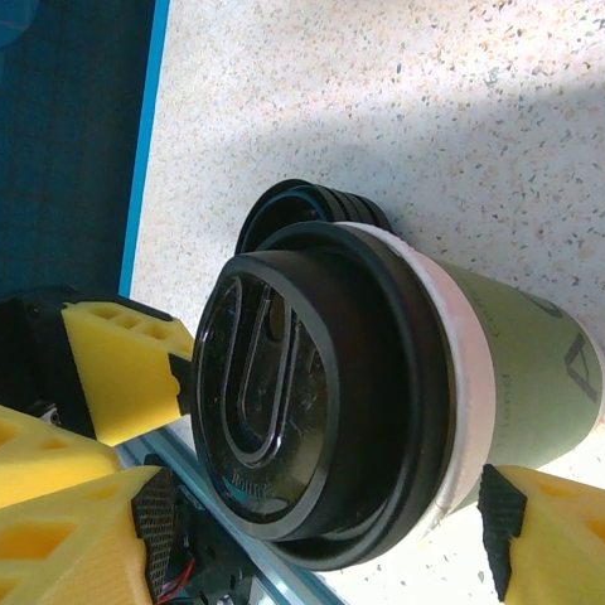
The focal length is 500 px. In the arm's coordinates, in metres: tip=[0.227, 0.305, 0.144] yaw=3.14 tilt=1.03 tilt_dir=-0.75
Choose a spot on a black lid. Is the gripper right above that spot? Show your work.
Black lid: pixel (320, 366)
Going straight down, the gripper lands at: (355, 485)
Offset right in the image ≈ -0.007 m
Offset up in the image ≈ 0.024 m
Image right, in the arm's axes = (cos(yaw), sin(yaw)) = (cos(3.14), sin(3.14)) = (-1.000, 0.002)
Image up, in the arm's axes = (-sin(yaw), cos(yaw)) = (-0.002, -1.000)
Move = offset right × image right + offset up × image up = -0.007 × (-1.000, 0.002) + 0.024 × (-0.002, -1.000) = (0.007, -0.024) m
New position = tip + move = (0.227, 0.305) + (0.007, -0.024) = (0.234, 0.281) m
Length of the move = √(0.007² + (-0.024)²) = 0.025 m
Lined up (within 0.02 m)? 0.025 ≥ 0.02, so no
